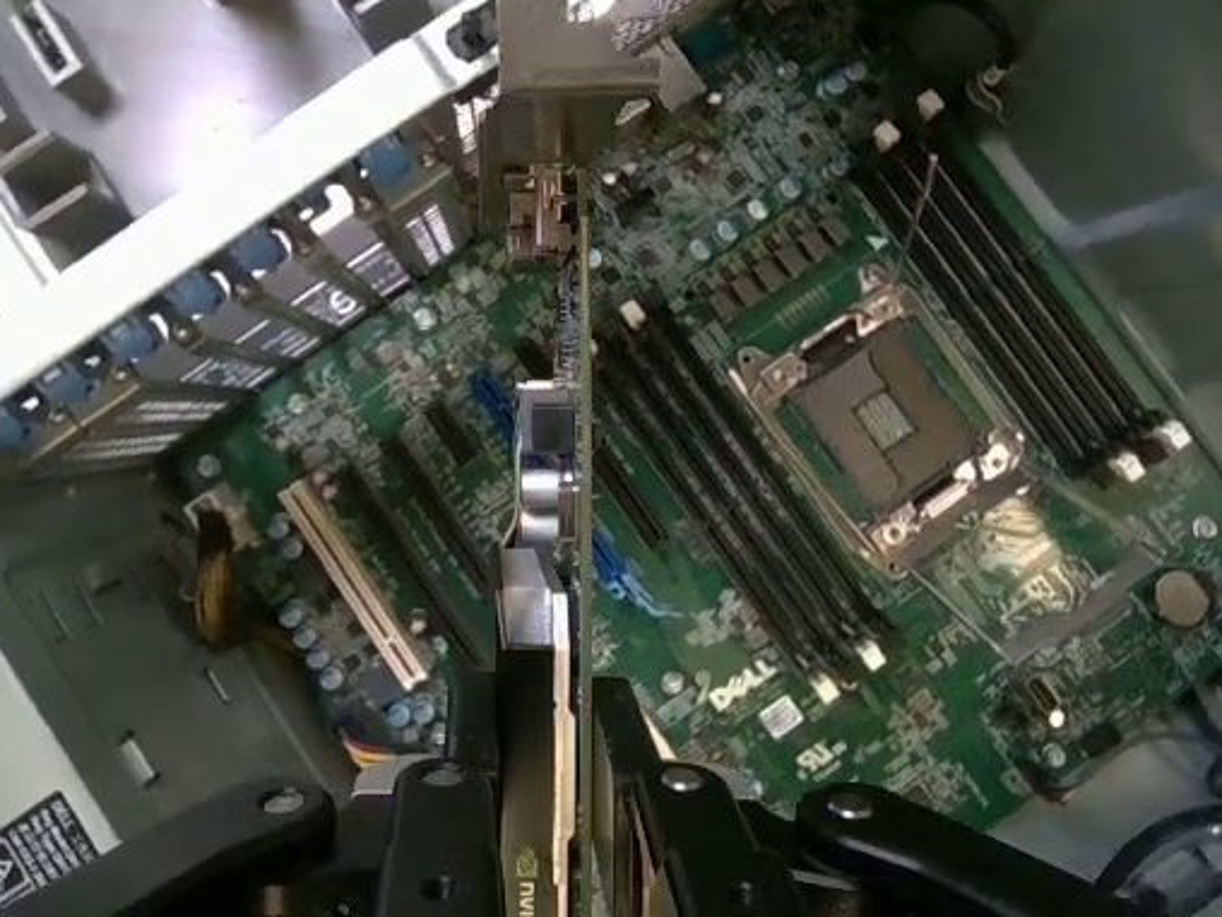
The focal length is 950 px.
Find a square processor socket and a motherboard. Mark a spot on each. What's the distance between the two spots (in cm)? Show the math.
Square processor socket: at (879, 412), depth ≈ 35.3 cm
Motherboard: at (917, 542), depth ≈ 34.1 cm
Difference across the image ≈ 4.7 cm
Depth difference = 35.3 - 34.1 = 1.2 cm
Distance = √(difference across the image² + depth difference²) = √(4.7² + 1.2²) = 4.9 cm
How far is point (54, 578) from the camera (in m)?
0.26
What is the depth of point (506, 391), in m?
0.36
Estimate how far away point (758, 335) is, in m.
0.36
